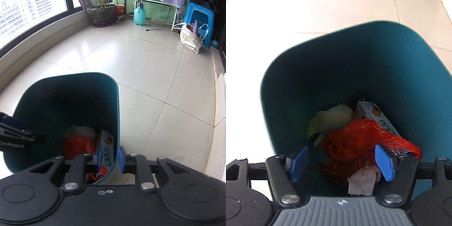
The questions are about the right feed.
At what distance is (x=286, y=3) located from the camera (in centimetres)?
62.5

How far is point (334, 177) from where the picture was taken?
1.031 ft

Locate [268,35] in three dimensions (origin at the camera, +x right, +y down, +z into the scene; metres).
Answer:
(-0.255, -0.274, 0.545)

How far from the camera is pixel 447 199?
54 millimetres

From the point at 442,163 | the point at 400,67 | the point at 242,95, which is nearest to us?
the point at 442,163

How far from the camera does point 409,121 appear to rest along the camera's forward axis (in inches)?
11.88

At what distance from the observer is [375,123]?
27.8 cm

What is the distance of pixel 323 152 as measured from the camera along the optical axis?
31.2 cm

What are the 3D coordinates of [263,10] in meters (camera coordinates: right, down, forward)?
(-0.331, -0.435, 0.609)

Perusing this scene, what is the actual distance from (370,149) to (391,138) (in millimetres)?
44

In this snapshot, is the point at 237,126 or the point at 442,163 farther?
the point at 237,126

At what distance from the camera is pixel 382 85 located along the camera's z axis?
1.061ft

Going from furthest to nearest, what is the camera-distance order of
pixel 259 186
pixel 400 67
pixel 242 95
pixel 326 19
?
1. pixel 326 19
2. pixel 242 95
3. pixel 259 186
4. pixel 400 67

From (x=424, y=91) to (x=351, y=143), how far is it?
143 millimetres

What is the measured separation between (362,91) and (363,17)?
39.0 cm

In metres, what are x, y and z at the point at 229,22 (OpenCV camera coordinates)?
(-0.494, -0.398, 0.594)

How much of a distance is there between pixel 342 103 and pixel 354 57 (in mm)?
140

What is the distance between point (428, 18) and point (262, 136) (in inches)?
30.25

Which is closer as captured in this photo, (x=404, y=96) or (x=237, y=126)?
(x=404, y=96)

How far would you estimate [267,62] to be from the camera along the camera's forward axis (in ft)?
1.624

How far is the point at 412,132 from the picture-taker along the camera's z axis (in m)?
0.298

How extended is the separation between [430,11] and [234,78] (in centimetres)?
84.5
